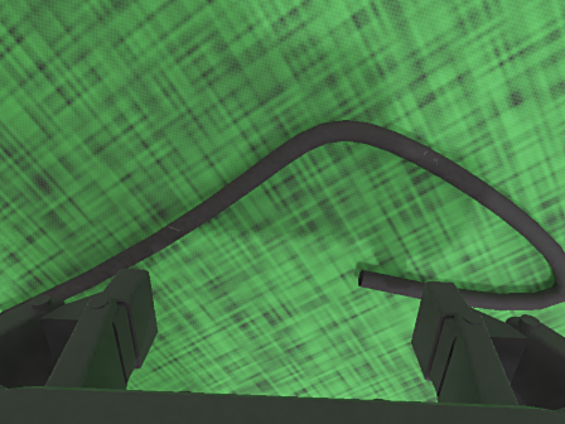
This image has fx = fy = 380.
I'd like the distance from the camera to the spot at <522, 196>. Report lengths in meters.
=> 0.130 meters.
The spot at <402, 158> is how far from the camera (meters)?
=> 0.122 meters.
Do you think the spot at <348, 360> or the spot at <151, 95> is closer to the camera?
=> The spot at <151, 95>.
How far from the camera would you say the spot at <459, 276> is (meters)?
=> 0.143 meters.
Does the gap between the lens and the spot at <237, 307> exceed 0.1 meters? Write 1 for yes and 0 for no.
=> 1
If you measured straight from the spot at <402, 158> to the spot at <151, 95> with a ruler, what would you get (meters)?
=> 0.083 meters.
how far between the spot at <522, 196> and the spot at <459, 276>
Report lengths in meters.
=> 0.037 meters.
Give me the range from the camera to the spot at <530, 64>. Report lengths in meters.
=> 0.114 meters.
